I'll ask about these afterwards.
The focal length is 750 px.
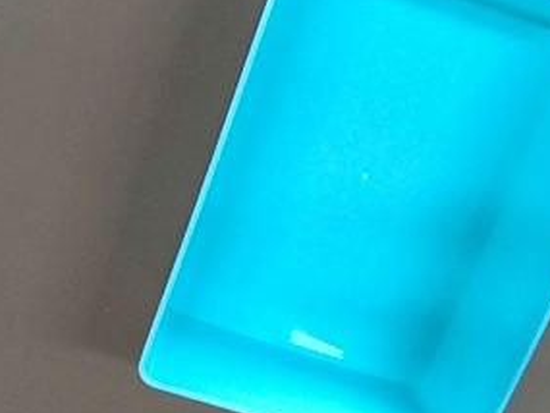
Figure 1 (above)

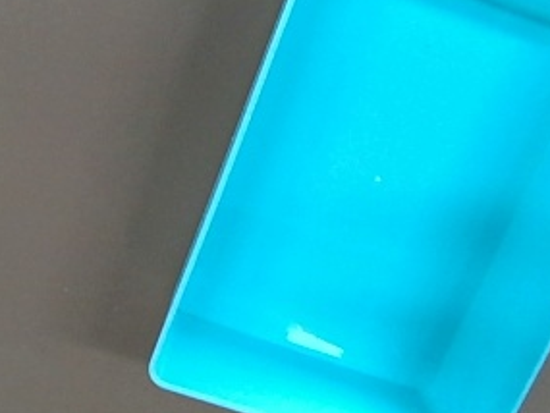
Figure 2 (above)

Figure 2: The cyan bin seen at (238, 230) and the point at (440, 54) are 194 mm apart.
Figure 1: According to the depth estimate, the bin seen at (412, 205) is 582 mm from the camera.
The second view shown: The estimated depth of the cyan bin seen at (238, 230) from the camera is 572 mm.
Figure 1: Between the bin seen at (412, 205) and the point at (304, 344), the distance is 139 mm.
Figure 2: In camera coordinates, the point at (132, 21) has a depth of 519 mm.
